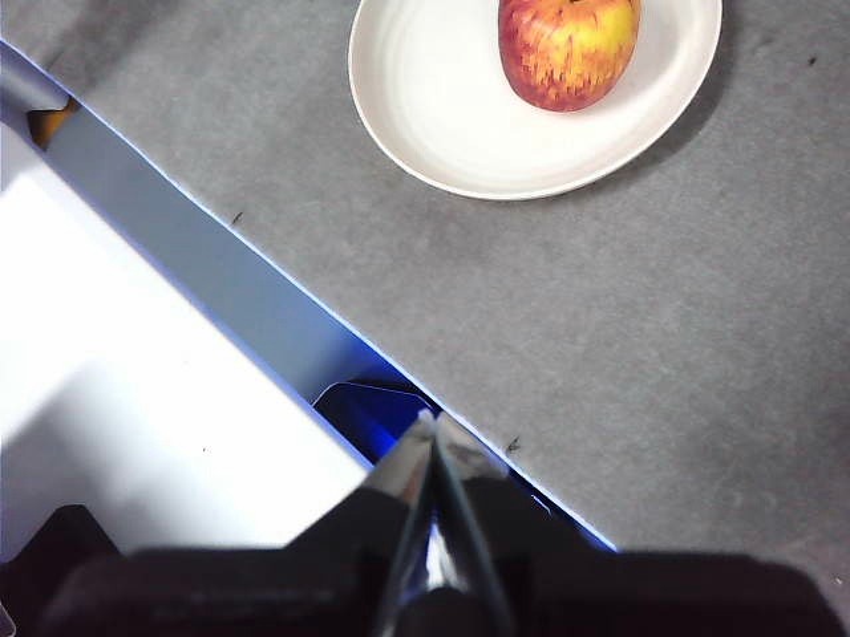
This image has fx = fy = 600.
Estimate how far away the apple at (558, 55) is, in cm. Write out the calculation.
Physical size ≈ 6.2 cm
Endpoints: (501, 55), (631, 55)
Size in the image = 631 - 501 = 130 px
Depth = focal length × physical size / size in the image = 600 × 6.2 / 130 = 28.6 cm
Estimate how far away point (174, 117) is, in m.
0.41
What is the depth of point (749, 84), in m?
0.31
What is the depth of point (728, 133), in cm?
30.8
